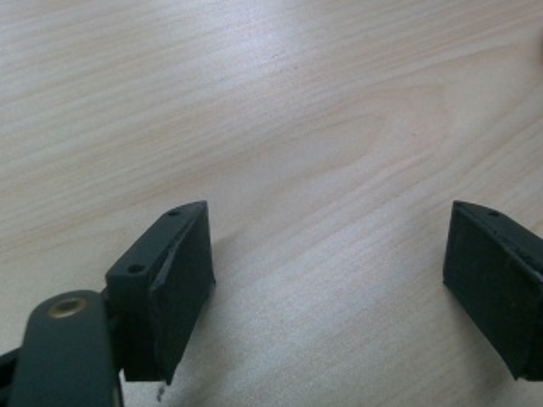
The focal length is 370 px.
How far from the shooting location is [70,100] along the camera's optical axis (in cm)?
14.7

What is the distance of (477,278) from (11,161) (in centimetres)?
14.9

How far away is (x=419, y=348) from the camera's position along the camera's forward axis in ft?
0.31

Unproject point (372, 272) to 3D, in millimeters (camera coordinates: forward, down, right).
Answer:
(107, 20, 30)

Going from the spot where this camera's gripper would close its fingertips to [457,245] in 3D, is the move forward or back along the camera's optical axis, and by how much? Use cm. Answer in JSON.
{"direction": "back", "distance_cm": 2.7}

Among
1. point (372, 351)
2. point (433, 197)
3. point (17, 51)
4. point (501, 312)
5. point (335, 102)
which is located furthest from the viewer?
point (17, 51)

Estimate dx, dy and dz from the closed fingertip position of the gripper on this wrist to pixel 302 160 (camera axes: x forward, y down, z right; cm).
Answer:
(1.5, -2.3, -0.5)

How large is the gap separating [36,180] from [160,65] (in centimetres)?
6.5

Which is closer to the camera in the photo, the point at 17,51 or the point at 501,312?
the point at 501,312

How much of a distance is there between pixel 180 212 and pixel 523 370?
0.252 ft

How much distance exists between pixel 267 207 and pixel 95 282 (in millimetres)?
55

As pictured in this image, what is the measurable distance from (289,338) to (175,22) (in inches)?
5.73

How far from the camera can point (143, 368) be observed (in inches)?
2.63

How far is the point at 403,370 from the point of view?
0.09m

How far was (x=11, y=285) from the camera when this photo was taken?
0.11 m

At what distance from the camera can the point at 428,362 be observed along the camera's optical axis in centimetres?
9.4

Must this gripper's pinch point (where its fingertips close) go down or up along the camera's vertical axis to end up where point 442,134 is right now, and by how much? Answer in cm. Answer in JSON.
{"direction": "up", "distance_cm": 3.3}

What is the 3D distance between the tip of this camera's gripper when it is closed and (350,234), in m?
0.008

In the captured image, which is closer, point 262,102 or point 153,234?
point 153,234

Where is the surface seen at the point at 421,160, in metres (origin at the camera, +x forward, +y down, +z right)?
(0.126, -0.015, 0.053)

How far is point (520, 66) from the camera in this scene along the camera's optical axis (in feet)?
0.49

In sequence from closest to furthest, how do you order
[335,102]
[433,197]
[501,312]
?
[501,312], [433,197], [335,102]

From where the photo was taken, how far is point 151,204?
0.400 feet

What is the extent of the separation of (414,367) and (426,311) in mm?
16

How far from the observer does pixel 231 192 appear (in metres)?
0.12

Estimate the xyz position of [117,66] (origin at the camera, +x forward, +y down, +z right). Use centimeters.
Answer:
(15.5, -5.6, -6.3)
